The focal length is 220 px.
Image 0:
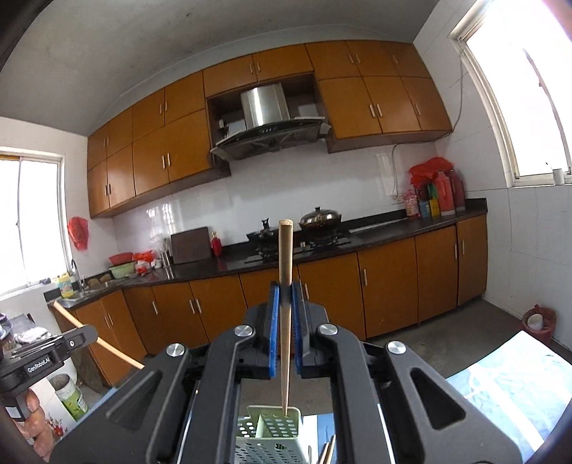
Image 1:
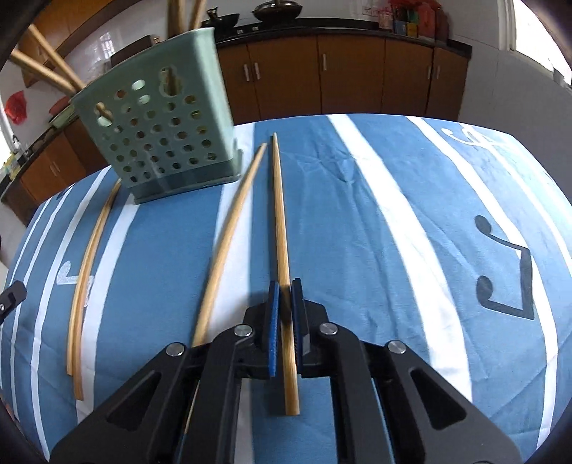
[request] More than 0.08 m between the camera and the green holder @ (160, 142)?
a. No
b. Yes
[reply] b
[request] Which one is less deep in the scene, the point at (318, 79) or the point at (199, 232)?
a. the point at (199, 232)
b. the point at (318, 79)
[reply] a
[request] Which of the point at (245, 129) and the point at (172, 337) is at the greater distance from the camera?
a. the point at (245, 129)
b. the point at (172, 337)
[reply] a
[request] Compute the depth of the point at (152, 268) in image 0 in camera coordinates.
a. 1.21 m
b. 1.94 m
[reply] b
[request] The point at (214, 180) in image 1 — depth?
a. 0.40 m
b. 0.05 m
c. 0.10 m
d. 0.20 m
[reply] d
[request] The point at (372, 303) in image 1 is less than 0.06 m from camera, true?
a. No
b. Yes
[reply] a
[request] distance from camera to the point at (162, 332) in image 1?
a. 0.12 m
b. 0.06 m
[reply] a
